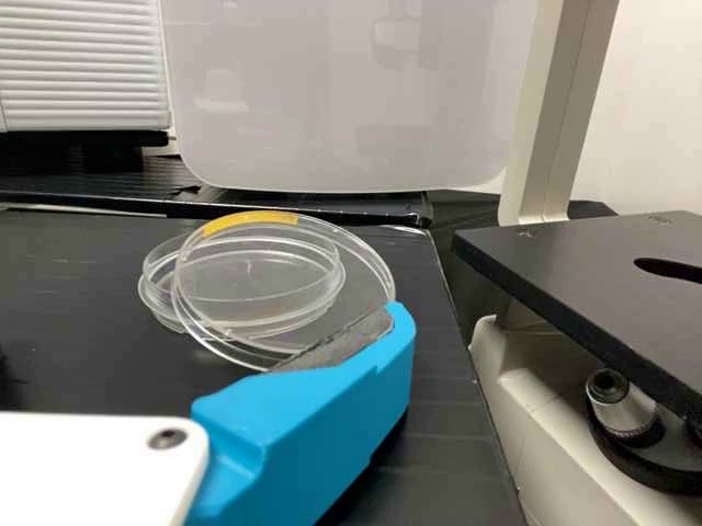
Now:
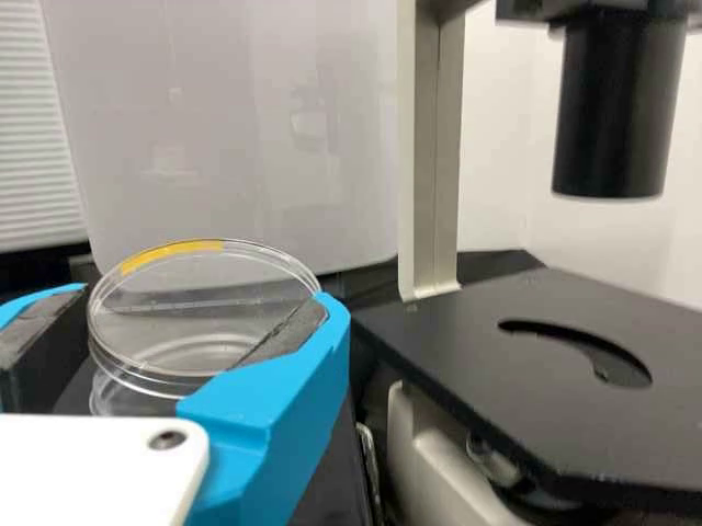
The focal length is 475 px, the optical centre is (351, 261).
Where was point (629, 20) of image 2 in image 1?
out of view
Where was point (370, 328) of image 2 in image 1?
[478, 245]
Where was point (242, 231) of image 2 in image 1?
[329, 135]
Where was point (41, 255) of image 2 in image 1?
[117, 143]
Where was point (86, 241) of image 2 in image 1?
[163, 130]
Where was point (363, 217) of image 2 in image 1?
[461, 134]
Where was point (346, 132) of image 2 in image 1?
[459, 28]
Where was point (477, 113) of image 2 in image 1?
hidden
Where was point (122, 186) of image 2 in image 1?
[210, 68]
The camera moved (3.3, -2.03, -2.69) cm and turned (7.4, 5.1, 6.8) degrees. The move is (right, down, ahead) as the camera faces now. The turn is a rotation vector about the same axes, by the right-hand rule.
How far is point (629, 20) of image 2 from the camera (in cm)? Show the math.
Match in image 1: out of view, so can't triangulate
Depth by eye ≈ 19.1 cm
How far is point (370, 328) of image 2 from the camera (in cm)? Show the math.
Match in image 1: (478, 245)
Lens distortion: small
Without the rotation = (478, 245) rotated by (-7.4, -5.1, -6.8) degrees = (435, 294)
Parallax in x = 435 - 370 = 65 px
Pixels from centre = 435 - 351 = 84 px
Depth = (focal length × move right - pixels from centre × move ahead) / parallax = (475 × 3.3 - 84 × (-2.69)) / 65 = (1567.5 - (-225.96)) / 65 = 1793.46 / 65 = 27.6 cm
